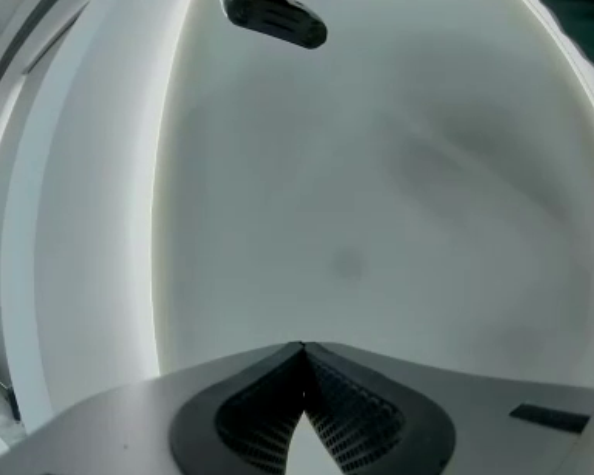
Depth estimate for the surface at [245, 296], please.
Close to 304 millimetres.
What depth does the camera see the surface at [508, 239] at?
The depth is 225 millimetres.
i need the depth for the surface at [392, 226]
Approximately 265 millimetres.
How far off is the surface at [235, 297] from whoever took this picture?
Approximately 307 millimetres.
